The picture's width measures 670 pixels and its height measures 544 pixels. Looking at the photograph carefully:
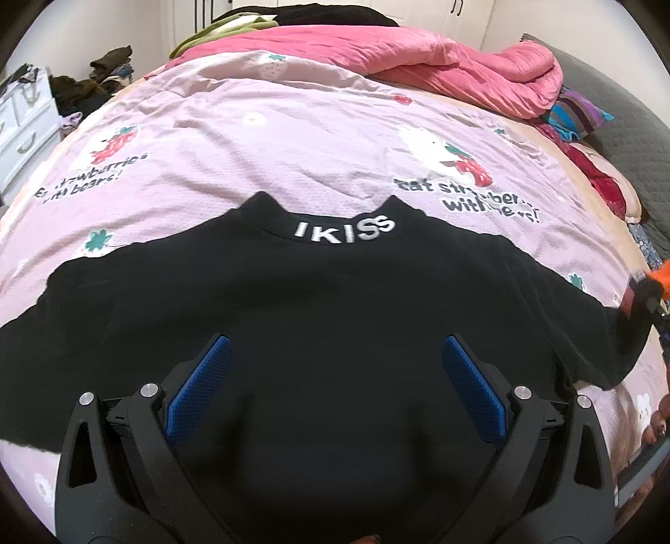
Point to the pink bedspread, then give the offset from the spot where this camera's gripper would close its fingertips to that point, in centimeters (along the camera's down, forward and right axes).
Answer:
(292, 138), offset (-20.1, 17.3, -5.4)

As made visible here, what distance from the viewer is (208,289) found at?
0.538 feet

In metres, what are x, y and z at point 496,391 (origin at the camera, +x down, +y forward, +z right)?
(0.043, 0.069, 0.056)

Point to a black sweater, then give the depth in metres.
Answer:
(335, 317), 0.169 metres

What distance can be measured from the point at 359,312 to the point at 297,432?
89mm

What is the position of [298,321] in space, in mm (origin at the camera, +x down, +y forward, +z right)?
(36, 164, -24)

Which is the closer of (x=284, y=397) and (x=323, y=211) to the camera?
(x=284, y=397)

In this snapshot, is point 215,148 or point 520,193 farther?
point 520,193

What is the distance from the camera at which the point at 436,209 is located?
0.884ft

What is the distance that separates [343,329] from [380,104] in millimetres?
460

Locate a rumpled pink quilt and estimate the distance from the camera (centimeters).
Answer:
(418, 62), 58.6 centimeters

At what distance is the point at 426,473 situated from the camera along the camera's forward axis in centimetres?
11.0

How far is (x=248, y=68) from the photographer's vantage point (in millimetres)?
375

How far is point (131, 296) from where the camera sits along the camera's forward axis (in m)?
0.144

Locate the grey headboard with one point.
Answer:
(628, 121)

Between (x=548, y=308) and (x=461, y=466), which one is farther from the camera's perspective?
(x=548, y=308)

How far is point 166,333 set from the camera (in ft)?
0.450

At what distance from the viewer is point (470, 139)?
1.349 ft

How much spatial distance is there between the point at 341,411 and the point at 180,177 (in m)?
0.266

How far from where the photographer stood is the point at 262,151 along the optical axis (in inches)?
10.76

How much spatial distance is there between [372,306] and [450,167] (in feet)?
0.886
